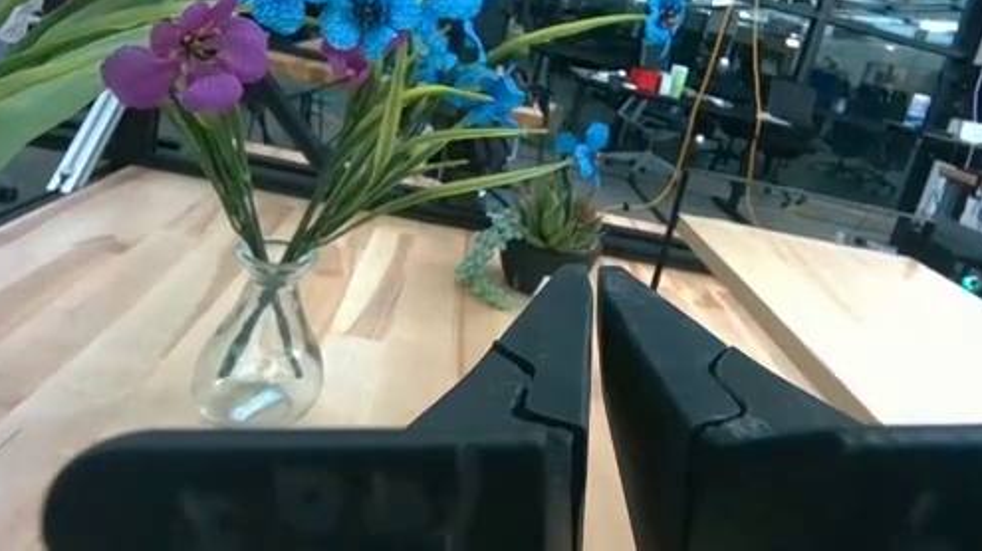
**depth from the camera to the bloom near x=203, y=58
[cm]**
About 16.6 cm.

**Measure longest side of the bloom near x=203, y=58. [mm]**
Roughly 37 mm.

